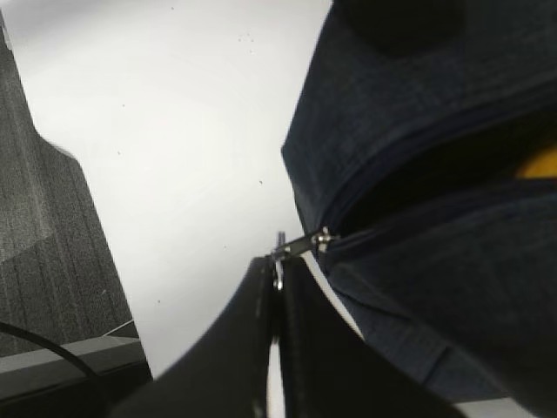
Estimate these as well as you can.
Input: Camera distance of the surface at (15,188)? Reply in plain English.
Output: I'd estimate 1.287 metres.
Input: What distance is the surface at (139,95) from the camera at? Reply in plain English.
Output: I'd estimate 0.354 metres.
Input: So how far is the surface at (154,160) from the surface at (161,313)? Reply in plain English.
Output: Straight line: 0.115 metres.
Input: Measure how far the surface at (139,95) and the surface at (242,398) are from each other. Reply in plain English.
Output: roughly 0.333 metres
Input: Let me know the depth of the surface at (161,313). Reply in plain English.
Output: 0.270 metres or so.
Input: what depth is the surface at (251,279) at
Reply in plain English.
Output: The depth is 0.101 metres.
